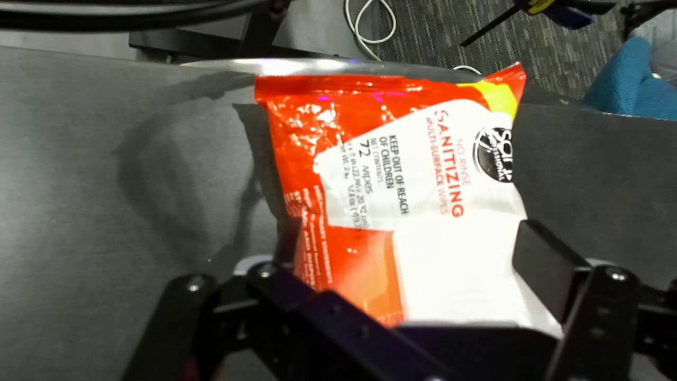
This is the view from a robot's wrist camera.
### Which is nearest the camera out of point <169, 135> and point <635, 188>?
Point <169, 135>.

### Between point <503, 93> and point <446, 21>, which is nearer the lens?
Point <503, 93>.

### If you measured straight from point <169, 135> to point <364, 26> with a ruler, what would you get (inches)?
44.9 inches.

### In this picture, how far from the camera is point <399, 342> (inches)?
3.1 inches.

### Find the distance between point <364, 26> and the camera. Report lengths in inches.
48.0 inches.

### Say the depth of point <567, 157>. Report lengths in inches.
11.9 inches.

